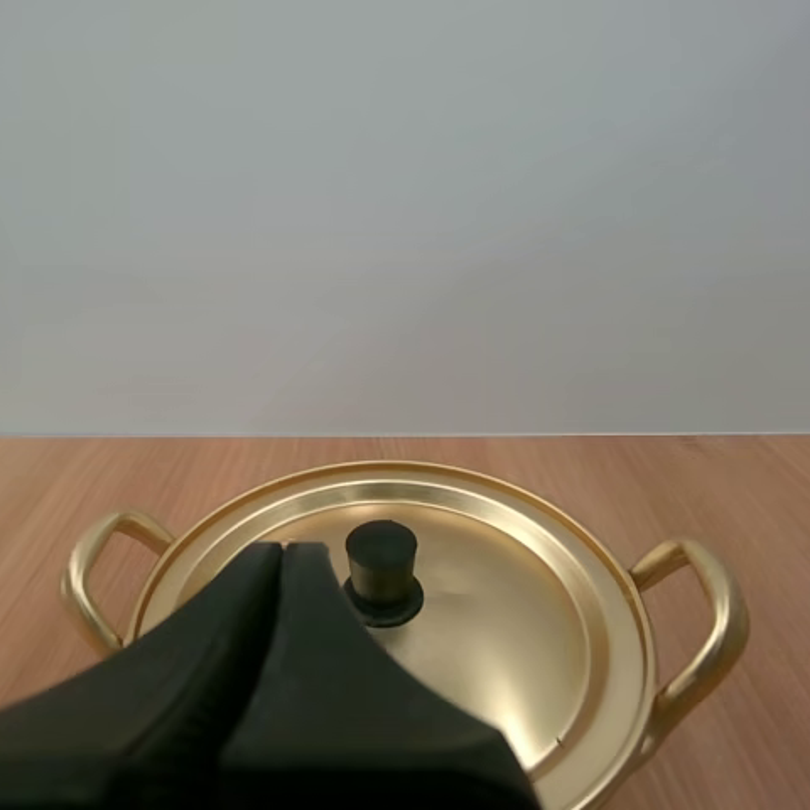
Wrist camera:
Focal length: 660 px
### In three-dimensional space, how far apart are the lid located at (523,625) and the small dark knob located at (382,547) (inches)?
2 in.

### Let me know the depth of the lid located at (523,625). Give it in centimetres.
21 cm.

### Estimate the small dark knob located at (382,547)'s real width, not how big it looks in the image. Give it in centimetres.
2 cm.

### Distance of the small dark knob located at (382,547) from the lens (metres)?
0.20 m.

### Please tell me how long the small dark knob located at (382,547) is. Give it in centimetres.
3 cm.

